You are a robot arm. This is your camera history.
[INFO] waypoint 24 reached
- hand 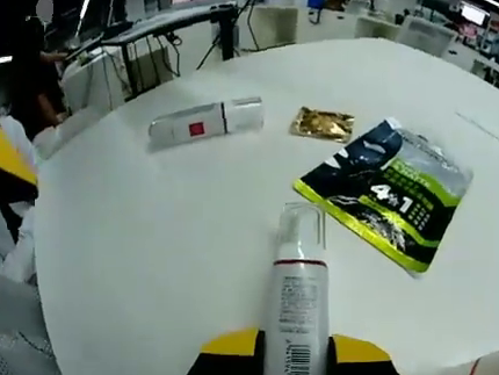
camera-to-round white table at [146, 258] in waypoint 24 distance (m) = 0.16
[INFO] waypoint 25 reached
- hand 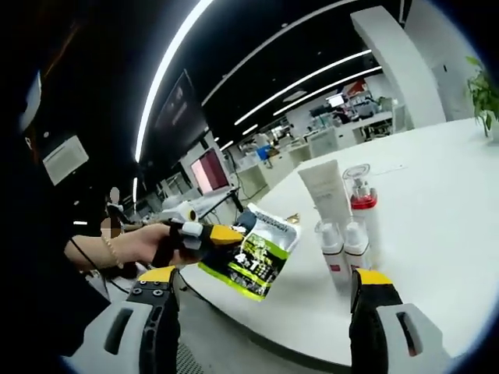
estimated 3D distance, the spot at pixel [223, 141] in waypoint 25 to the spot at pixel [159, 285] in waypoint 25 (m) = 5.93
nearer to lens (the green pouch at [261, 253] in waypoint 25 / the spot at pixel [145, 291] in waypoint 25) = spot at pixel [145, 291] in waypoint 25
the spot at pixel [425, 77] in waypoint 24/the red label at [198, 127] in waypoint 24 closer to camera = red label at [198, 127] in waypoint 24
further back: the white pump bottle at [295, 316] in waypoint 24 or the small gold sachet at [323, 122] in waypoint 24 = small gold sachet
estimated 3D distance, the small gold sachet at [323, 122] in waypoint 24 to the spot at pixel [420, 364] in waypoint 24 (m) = 0.24
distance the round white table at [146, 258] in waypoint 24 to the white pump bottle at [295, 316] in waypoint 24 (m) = 0.12
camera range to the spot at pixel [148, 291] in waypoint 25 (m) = 0.06
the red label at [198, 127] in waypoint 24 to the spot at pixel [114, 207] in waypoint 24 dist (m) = 0.12
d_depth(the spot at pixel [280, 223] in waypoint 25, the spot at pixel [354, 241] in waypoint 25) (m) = 0.11
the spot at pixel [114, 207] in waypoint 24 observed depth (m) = 0.21
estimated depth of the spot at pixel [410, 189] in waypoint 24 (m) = 0.17
